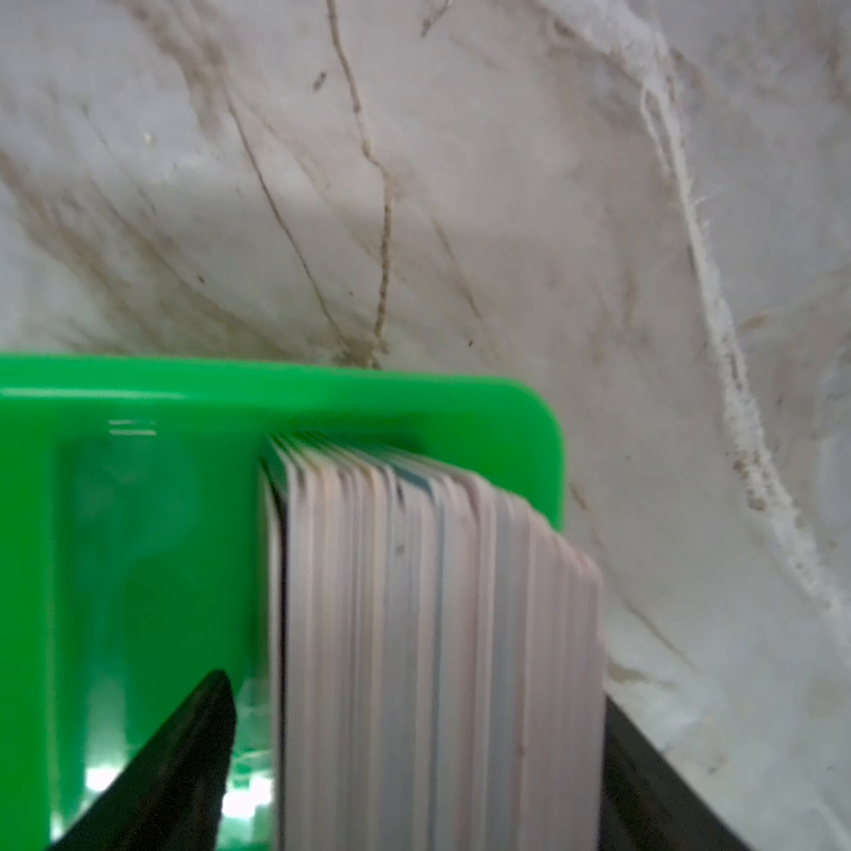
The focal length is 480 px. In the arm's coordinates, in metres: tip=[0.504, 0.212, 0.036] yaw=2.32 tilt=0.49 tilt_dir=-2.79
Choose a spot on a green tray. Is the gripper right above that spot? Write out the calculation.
Green tray: at (13, 509)
Going straight down, the gripper lands at: (388, 659)
Error right in the picture ≈ -0.073 m
Error up in the picture ≈ 0.035 m
Picture right, in the arm's axes = (cos(yaw), sin(yaw)) = (cos(2.32), sin(2.32)) = (-0.681, 0.732)
Picture up, in the arm's axes = (-sin(yaw), cos(yaw)) = (-0.732, -0.681)
Move = error right × picture right + error up × picture up = -0.073 × (-0.681, 0.732) + 0.035 × (-0.732, -0.681) = (0.024, -0.077) m
New position = tip + move = (0.504, 0.212) + (0.024, -0.077) = (0.528, 0.135) m
Length of the move = √(0.024² + (-0.077)²) = 0.081 m
Lined up (within 0.02 m)? 0.081 ≥ 0.02, so no
